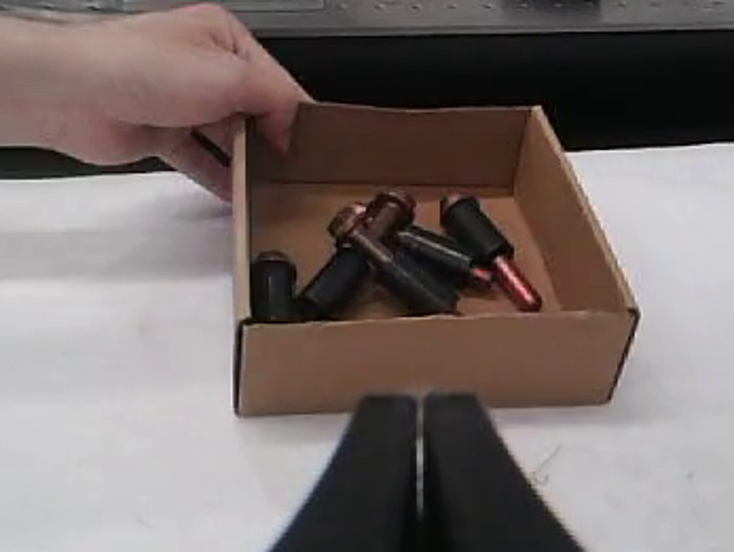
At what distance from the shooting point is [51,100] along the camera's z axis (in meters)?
0.406

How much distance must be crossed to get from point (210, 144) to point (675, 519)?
9.84 inches

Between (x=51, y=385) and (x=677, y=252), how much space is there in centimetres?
30.0

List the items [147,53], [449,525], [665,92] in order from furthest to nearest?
[665,92] → [147,53] → [449,525]

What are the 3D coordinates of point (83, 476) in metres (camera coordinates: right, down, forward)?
(-0.094, 0.066, 0.361)

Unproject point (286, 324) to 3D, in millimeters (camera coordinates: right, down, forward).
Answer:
(-28, 17, 364)

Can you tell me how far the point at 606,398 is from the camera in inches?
16.03

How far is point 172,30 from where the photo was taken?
42.2cm

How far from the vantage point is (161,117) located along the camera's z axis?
422 mm

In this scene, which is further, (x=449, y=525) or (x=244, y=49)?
(x=244, y=49)

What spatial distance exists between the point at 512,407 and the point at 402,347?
0.185ft

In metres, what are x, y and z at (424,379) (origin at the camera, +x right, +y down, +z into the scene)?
(0.021, 0.038, 0.389)

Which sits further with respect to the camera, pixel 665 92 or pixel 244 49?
pixel 665 92

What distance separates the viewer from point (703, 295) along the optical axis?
0.485 m

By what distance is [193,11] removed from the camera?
0.438 metres

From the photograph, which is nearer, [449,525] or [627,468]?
[449,525]

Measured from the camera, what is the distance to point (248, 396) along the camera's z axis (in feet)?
1.257

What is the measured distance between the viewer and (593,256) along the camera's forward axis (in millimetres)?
416

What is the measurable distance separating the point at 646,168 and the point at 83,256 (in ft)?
1.043

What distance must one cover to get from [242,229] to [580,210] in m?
0.140

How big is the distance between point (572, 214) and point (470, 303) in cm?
5.8

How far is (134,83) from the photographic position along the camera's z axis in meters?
0.409

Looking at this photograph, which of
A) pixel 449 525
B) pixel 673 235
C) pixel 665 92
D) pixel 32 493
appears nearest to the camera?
pixel 449 525
